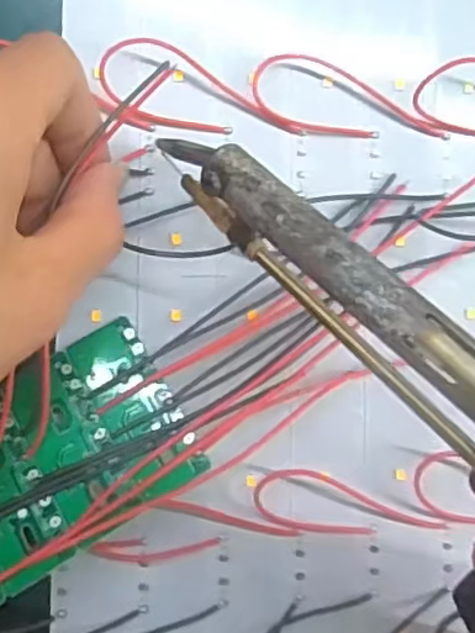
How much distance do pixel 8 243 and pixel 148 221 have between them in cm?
6.8

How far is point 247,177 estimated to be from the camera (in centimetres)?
17.1

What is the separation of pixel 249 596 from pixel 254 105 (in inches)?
5.63

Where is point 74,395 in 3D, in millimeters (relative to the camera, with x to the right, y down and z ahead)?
(-45, 21, 200)

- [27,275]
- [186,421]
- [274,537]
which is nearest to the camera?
[27,275]

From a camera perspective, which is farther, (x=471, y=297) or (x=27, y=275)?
(x=471, y=297)

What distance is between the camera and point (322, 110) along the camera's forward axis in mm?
216

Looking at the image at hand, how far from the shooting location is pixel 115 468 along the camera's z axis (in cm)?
19.8

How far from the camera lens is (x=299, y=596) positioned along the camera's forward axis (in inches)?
9.06

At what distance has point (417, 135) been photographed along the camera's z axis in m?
0.222

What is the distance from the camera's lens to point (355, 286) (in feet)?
0.522

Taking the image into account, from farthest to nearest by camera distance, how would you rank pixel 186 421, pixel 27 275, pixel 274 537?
pixel 274 537 → pixel 186 421 → pixel 27 275

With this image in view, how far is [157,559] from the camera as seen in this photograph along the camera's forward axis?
0.719 ft

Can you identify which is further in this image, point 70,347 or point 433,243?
point 433,243

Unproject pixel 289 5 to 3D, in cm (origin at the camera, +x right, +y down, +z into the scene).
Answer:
(1.6, -9.5, 21.0)

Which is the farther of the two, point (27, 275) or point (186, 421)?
point (186, 421)

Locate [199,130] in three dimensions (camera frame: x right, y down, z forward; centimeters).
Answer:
(-1.1, -5.6, 20.8)

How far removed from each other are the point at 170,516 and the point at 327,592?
0.172ft

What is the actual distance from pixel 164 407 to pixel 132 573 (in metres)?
0.051

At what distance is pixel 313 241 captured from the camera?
0.163 metres

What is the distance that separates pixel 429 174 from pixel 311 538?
0.115 meters

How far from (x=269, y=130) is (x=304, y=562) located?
0.128 m

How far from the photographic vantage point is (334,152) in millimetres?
218
